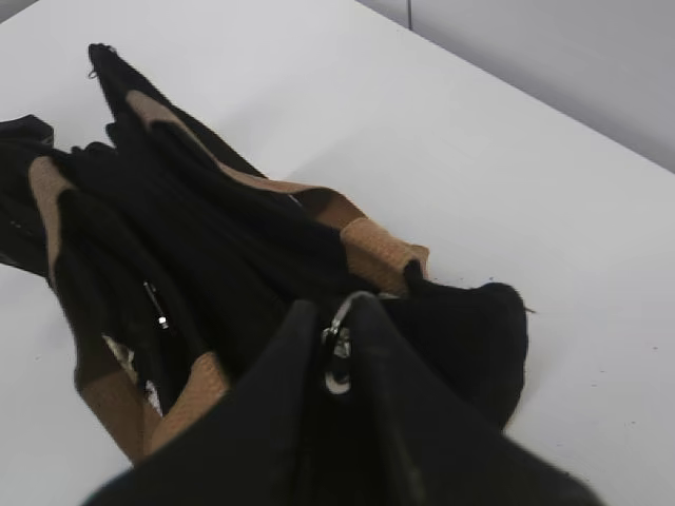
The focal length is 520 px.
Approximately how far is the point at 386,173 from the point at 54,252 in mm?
255

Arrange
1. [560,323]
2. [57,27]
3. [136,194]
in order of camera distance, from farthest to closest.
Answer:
[57,27] > [560,323] > [136,194]

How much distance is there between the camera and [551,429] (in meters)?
0.302

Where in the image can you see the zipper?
(338, 359)

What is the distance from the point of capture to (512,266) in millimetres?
355

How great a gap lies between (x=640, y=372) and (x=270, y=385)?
0.298 meters

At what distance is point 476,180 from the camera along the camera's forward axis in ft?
1.292

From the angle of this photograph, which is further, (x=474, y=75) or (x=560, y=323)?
(x=474, y=75)

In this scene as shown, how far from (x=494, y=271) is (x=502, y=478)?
1.019 ft

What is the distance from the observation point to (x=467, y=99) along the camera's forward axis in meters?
0.435

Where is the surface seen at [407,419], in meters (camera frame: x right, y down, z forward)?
(0.009, 0.026, 0.073)

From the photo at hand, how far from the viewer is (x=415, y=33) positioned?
1.719 feet

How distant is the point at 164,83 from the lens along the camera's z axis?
1.717ft

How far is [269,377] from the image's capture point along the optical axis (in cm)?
8.5

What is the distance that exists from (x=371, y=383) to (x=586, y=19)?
37.3cm

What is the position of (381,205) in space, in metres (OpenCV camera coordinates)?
(0.032, -0.023, 0.400)

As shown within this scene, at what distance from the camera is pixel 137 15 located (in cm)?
59.3
